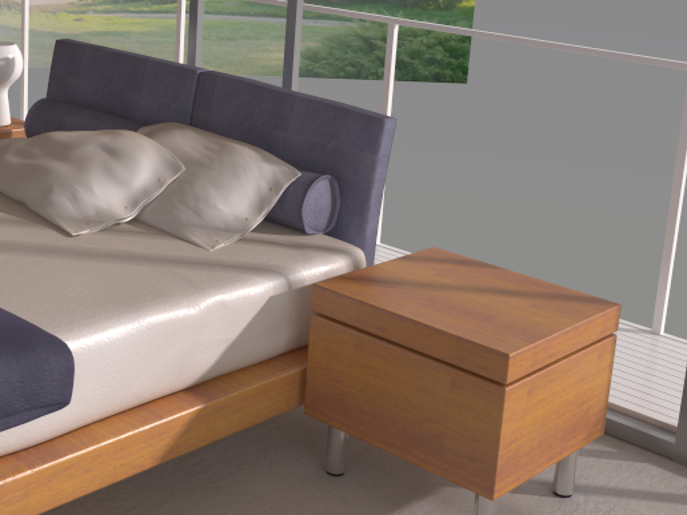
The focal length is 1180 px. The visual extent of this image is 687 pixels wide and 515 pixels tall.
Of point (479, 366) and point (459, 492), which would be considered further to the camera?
point (459, 492)

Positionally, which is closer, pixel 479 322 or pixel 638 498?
pixel 479 322

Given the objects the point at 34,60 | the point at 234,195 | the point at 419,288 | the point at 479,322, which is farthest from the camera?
the point at 34,60

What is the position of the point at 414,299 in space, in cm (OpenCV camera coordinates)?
(19, 11, 320)

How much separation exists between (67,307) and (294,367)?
717mm

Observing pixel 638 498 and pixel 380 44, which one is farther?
pixel 380 44

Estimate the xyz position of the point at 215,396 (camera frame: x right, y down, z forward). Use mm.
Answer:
(-337, 363, 3123)

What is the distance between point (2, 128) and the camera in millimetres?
4761

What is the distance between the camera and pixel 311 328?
329 centimetres

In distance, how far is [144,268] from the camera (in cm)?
324

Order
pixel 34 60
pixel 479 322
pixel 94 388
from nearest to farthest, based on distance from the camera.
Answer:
pixel 94 388, pixel 479 322, pixel 34 60

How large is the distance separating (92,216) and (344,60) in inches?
823

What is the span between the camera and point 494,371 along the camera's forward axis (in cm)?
292

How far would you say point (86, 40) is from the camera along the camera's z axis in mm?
23002

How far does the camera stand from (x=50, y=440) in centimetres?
281

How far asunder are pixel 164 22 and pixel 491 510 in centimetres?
2114

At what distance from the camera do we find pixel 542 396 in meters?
3.07

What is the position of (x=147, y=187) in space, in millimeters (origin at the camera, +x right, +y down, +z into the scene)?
(-613, -218, 3662)

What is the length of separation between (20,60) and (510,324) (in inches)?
102

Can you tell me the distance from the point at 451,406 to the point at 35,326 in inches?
41.2

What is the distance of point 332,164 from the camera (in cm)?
375

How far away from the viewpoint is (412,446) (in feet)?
10.3

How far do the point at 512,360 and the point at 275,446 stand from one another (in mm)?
950
